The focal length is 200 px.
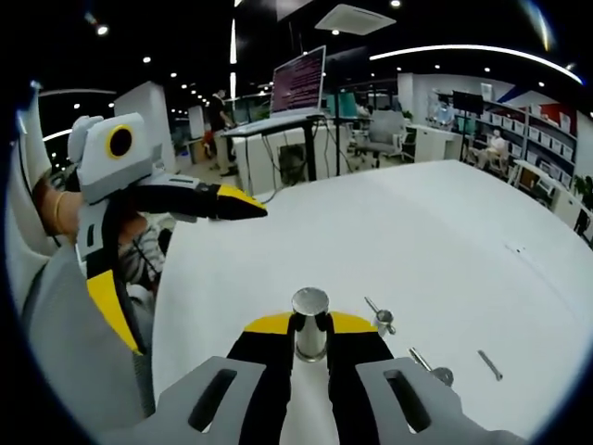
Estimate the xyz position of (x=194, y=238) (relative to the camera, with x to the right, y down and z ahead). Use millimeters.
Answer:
(-211, 23, 328)

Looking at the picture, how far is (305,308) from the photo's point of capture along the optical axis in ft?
0.317

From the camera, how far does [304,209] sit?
1.273ft

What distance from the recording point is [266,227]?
1.128 feet

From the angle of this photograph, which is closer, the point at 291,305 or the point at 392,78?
the point at 291,305

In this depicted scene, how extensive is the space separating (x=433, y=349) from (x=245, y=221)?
1.190 ft

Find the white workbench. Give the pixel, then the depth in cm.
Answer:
(417,232), 29.5 cm

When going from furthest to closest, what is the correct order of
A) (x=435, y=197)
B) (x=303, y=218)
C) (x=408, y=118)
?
(x=408, y=118)
(x=435, y=197)
(x=303, y=218)

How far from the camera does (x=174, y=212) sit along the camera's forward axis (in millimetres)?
157

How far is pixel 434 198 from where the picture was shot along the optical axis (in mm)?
396

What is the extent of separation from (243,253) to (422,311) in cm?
25.5

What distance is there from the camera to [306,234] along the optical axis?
12.51 inches

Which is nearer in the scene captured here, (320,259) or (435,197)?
(320,259)

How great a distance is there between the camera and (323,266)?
252mm

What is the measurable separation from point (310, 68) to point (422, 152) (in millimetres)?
3086

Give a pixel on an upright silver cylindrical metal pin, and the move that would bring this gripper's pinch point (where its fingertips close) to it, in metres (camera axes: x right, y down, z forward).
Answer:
[309,308], offset (-0.002, -0.019, -0.029)

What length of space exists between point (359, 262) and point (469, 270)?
0.560 feet

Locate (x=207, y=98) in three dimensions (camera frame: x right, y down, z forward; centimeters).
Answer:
(-265.4, -343.6, 396.1)

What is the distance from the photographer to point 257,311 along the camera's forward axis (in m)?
0.199
